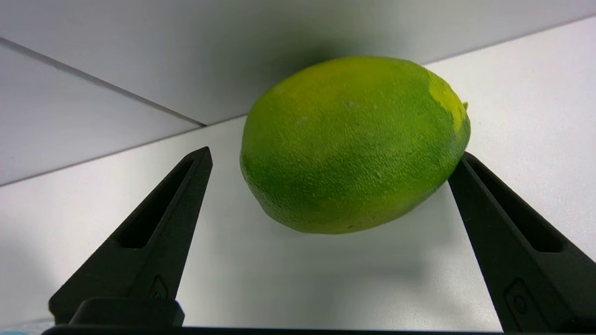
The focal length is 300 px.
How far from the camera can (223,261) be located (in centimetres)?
16.7

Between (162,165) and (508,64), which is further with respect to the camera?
(162,165)

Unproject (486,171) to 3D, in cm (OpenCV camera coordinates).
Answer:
(6.0, 0.1, 9.7)

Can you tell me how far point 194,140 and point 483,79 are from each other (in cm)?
15.7

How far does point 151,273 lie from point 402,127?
2.91 inches

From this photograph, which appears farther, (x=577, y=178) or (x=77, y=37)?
(x=577, y=178)

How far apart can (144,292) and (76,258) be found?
0.557 ft

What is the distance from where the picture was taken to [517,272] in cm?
7.4

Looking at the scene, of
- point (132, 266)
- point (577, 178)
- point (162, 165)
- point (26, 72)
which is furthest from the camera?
point (162, 165)

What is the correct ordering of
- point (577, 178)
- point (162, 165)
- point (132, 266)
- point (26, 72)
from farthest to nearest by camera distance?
1. point (162, 165)
2. point (577, 178)
3. point (26, 72)
4. point (132, 266)

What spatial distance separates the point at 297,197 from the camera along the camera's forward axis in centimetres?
9.4

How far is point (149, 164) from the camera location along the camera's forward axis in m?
0.187

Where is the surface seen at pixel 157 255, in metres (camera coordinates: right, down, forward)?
(-0.035, 0.021, 0.074)

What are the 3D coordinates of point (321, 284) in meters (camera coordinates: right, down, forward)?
(0.011, 0.058, 0.152)

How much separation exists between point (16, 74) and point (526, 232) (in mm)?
160

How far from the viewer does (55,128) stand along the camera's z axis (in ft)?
0.463

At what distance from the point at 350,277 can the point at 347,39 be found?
0.109m

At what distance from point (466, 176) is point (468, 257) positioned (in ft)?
0.188

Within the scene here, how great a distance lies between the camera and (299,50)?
0.380 ft

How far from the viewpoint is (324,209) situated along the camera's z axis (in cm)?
9.4

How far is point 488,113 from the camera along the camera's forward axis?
0.465ft

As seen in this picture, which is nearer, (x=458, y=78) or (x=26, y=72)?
(x=26, y=72)

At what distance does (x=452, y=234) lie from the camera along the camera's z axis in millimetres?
140
